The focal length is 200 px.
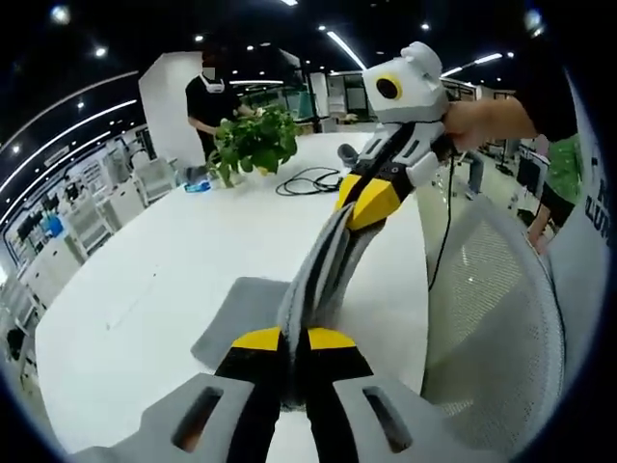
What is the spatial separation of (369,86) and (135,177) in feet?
9.512

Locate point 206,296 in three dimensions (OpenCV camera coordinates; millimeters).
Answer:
(-188, 121, 359)

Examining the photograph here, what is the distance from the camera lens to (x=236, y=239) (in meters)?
0.501

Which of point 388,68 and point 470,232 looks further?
point 470,232

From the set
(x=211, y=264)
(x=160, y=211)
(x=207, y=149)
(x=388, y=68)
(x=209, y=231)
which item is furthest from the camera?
(x=207, y=149)

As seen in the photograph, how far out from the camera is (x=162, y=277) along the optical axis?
41.6 cm

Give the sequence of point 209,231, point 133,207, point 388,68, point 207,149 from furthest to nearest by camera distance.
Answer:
point 133,207, point 207,149, point 209,231, point 388,68

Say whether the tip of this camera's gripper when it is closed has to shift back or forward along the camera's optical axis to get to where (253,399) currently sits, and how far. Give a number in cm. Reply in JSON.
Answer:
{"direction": "back", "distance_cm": 7.6}

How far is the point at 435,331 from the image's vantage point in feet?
0.824

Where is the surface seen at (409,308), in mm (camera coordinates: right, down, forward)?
(174, 118, 285)

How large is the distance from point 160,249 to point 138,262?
0.304 feet

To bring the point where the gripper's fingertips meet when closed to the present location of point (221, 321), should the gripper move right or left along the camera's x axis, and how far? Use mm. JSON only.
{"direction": "left", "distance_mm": 137}

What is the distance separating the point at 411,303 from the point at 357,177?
0.239 metres

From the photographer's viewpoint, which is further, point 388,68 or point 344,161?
point 344,161

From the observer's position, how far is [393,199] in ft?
0.502

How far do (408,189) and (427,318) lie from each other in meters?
0.231

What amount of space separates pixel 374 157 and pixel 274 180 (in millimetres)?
664

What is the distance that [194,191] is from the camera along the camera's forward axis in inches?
34.38

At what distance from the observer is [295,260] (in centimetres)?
41.3

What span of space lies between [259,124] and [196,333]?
63.0cm

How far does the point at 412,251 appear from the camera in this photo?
0.388 meters

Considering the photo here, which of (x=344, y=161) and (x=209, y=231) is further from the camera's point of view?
(x=344, y=161)

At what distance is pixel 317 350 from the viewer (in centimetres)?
8.0

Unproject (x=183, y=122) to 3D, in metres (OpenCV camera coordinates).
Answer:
(-1.772, -1.674, 2.335)

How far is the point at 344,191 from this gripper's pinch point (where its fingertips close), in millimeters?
115

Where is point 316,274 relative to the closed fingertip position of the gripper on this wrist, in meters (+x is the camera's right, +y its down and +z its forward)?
(0.012, -0.024, 0.010)

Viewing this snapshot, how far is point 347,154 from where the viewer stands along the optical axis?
0.809 metres
